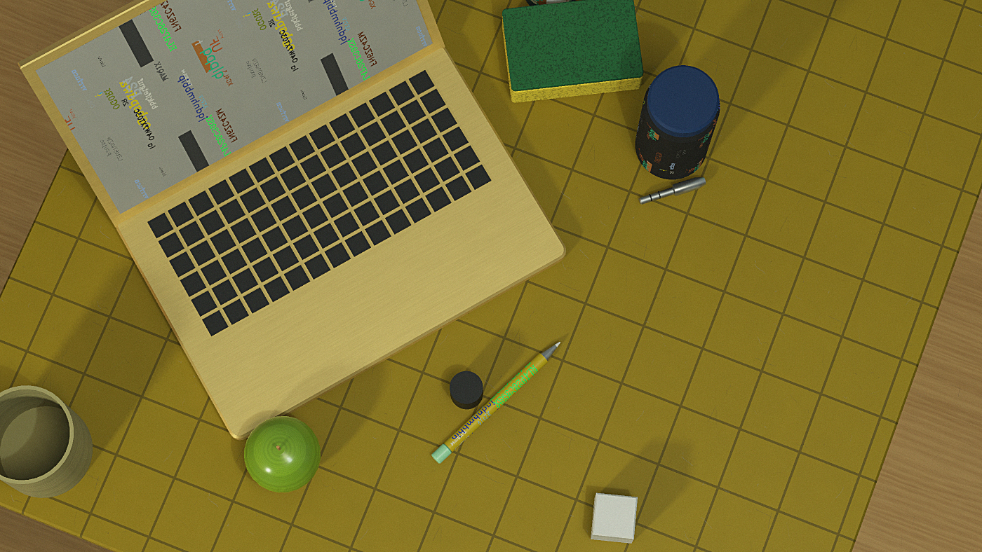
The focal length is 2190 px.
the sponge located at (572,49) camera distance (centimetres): 181
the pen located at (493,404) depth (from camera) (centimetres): 177
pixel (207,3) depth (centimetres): 170
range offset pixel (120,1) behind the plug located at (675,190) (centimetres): 74
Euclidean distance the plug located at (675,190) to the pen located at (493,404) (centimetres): 23
